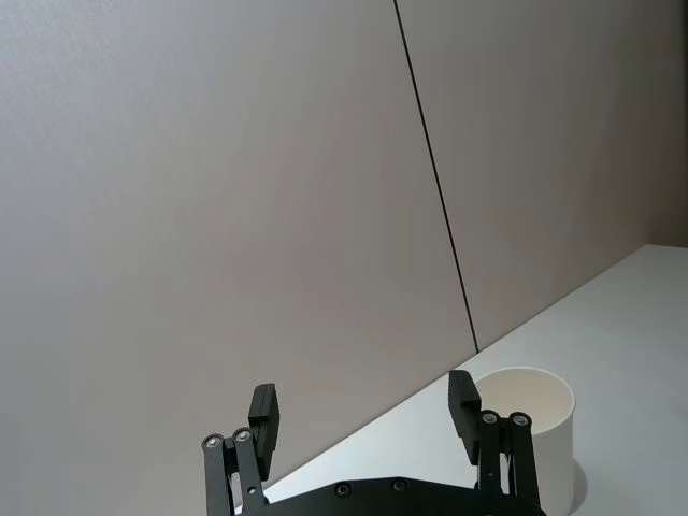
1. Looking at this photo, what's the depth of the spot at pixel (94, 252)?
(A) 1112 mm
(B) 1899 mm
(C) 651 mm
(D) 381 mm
D
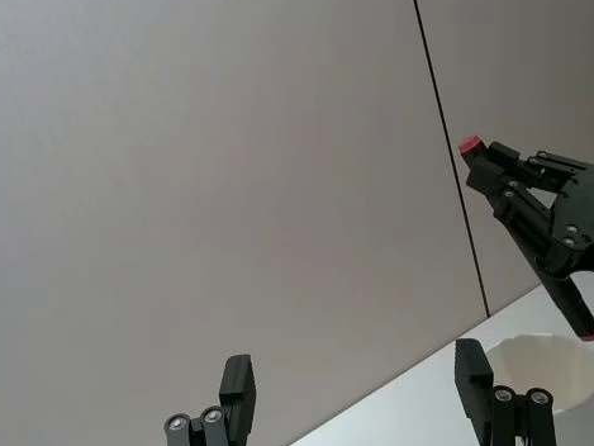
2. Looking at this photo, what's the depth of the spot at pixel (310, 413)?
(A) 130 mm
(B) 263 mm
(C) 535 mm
C
